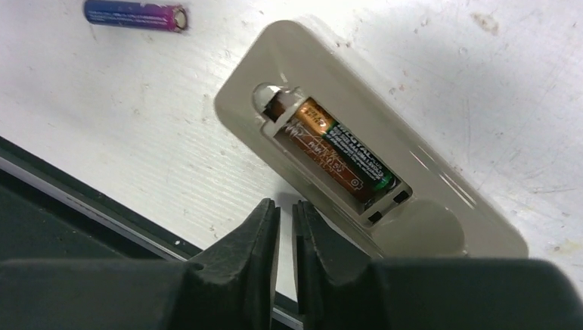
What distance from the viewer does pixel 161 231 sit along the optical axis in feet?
0.620

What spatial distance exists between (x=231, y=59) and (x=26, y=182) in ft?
0.534

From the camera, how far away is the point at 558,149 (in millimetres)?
120

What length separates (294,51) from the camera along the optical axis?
11.3 cm

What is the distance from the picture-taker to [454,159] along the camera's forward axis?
0.131 metres

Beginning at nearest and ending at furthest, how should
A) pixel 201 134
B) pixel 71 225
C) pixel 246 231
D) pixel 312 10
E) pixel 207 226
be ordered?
pixel 246 231 < pixel 312 10 < pixel 201 134 < pixel 207 226 < pixel 71 225

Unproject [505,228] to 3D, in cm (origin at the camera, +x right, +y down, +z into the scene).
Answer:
(8.5, 2.5, 13.0)

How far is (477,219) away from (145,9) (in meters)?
0.152

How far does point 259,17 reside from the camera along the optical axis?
0.128 m

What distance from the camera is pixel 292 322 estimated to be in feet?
0.636

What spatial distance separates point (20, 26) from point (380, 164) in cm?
18.1

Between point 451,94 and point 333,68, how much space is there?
0.151 feet

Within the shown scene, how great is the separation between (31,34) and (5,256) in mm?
169

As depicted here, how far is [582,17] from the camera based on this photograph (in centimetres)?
10.4

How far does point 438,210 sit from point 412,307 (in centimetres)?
9.4

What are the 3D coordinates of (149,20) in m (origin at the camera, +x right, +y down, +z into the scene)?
(-0.057, -0.058, 0.131)

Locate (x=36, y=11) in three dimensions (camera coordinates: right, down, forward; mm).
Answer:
(-119, -72, 152)

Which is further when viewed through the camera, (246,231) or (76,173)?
(76,173)

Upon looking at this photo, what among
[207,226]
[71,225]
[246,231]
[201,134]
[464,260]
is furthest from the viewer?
[71,225]

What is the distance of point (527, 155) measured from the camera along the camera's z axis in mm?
123

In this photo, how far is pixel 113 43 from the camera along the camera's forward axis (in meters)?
0.148

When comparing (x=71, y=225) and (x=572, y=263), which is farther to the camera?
(x=71, y=225)

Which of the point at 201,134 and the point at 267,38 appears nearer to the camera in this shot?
the point at 267,38
